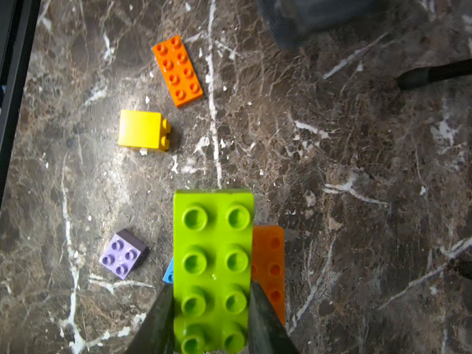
Q1. Flicking between left and right images of a stereo camera here, which would appear to jump less: the orange brick at pixel x=170, y=51 or the lime brick at pixel x=213, y=215?
a. the orange brick b. the lime brick
A1. a

Q2. Leaving out the nearer of the orange brick at pixel x=170, y=51 and the lime brick at pixel x=213, y=215 to the camera, is the lime brick at pixel x=213, y=215 the one left?
a. no b. yes
A2. a

Q3. If y grows downward from the top of the photo, does the orange brick at pixel x=170, y=51 have a bigger y than the lime brick at pixel x=213, y=215?
a. yes b. no
A3. b

